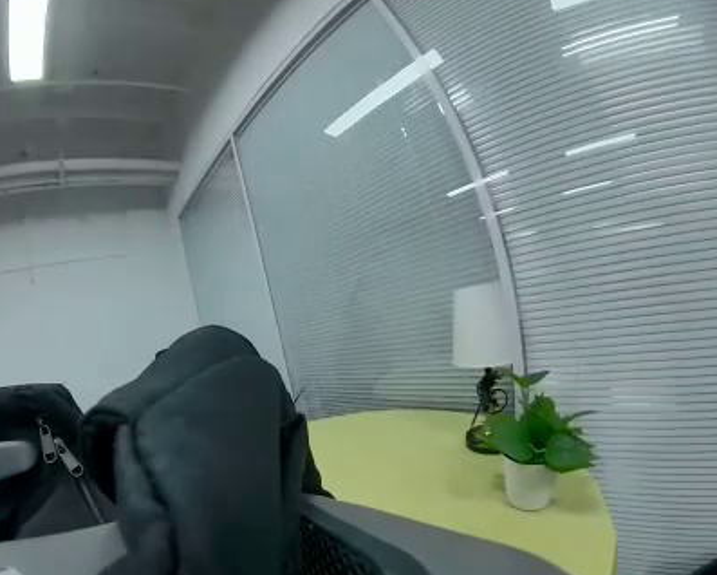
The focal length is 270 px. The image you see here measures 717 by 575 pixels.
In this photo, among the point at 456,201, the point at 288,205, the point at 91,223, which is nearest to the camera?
the point at 456,201

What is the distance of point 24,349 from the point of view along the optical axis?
1.04m

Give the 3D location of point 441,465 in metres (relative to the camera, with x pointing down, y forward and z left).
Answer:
(0.396, 0.568, -0.217)

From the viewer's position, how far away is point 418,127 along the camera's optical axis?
0.96 m

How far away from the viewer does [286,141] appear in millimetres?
1324

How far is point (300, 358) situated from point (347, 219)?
2.357 feet

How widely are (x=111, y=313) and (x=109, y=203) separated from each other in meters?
1.13

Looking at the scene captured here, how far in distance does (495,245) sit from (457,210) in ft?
0.53

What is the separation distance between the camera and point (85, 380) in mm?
1352

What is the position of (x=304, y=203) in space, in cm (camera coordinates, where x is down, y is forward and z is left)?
(-39.9, 128.1, 23.8)

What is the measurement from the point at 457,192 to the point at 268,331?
3.824 ft

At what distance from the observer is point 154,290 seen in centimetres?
198.8

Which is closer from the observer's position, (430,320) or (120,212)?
(430,320)

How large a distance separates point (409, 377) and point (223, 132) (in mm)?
1868

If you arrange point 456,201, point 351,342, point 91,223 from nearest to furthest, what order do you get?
point 456,201 < point 351,342 < point 91,223

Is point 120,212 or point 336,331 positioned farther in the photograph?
point 120,212

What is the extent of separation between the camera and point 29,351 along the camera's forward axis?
1076 millimetres

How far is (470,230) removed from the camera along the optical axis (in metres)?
0.89

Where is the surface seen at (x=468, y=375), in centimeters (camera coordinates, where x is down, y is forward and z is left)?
(27.2, 89.1, -37.4)

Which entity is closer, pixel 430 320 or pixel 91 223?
pixel 430 320

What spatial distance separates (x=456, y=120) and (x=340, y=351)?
0.97 meters

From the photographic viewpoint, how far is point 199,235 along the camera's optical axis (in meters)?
1.97

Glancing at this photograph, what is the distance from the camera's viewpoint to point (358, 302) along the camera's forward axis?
1140 millimetres
